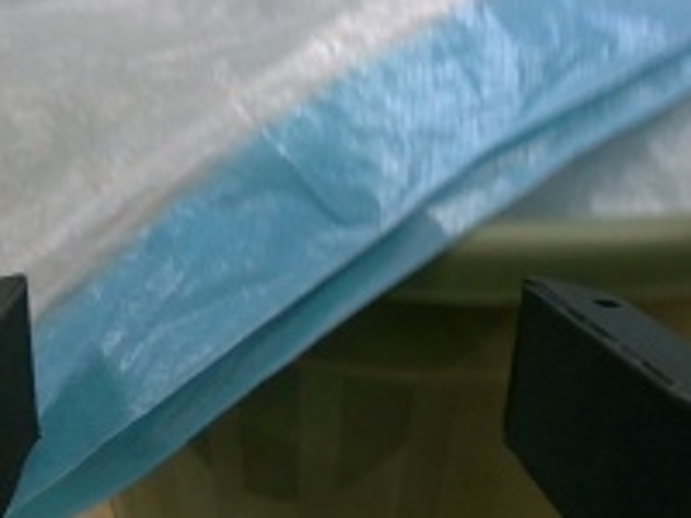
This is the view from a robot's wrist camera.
How far away does the point at (578, 146) sit from the point where this was shot? A rough figure will do.
0.14m
Does the gap between the lens and the point at (509, 288) exceed 0.08m? (Y/N)
Y
Out of the point at (685, 164) and the point at (347, 170), which one is the farther away?
the point at (685, 164)
What is the depth value of the point at (654, 395)? A rough figure will do.
0.08m
What is the distance between the camera and the point at (329, 409)? A rough figure will do.
0.15m
Tell me how far into the scene the point at (374, 167) sits, measured from the camera. A rough figure will do.
0.13m
